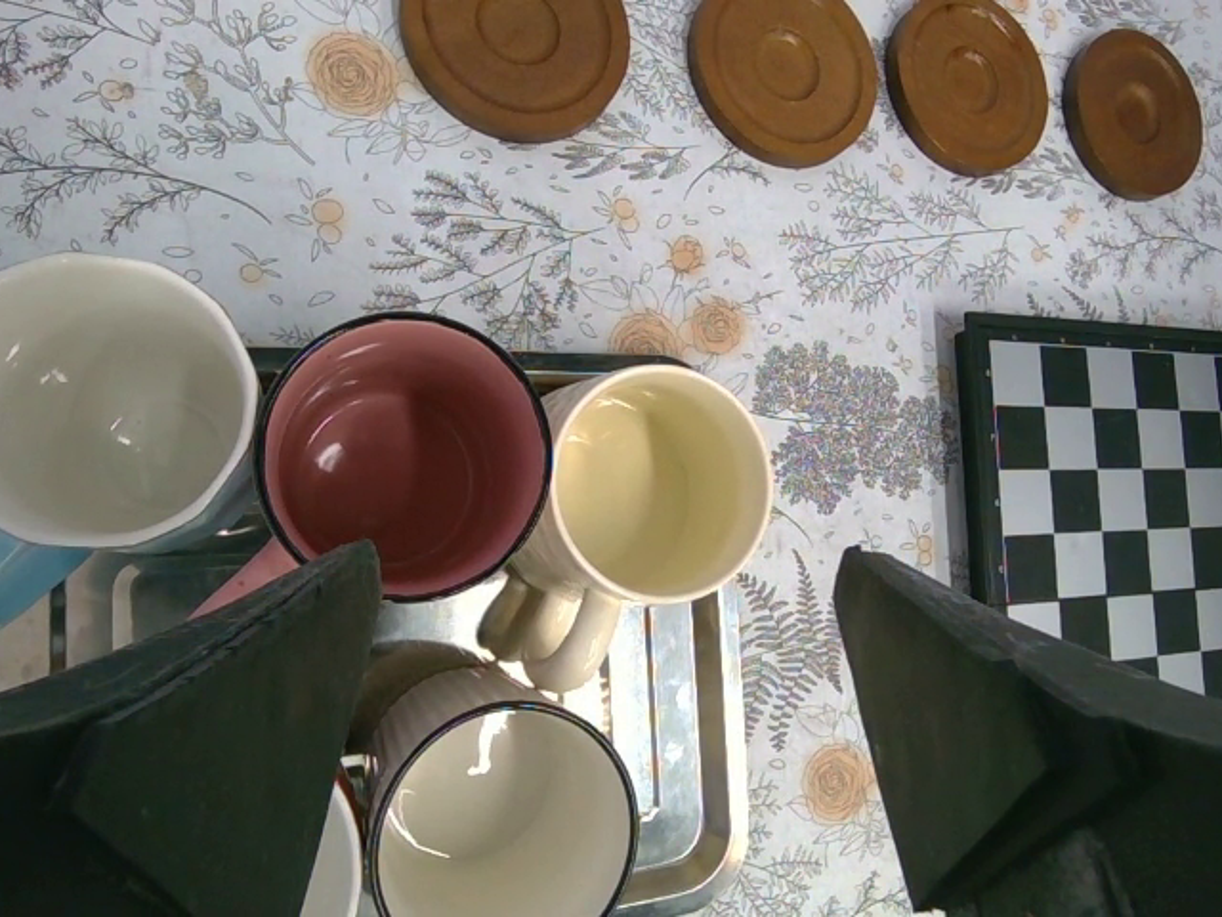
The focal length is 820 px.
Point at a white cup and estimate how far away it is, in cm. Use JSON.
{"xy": [652, 526], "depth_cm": 38.0}
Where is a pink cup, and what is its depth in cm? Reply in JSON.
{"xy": [403, 440], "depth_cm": 35.5}
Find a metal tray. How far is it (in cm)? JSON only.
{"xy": [663, 698], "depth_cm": 38.8}
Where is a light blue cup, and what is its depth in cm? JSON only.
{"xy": [83, 386], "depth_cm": 28.2}
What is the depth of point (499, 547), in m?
0.256
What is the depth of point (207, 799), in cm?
8.8
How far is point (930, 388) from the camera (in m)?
0.457
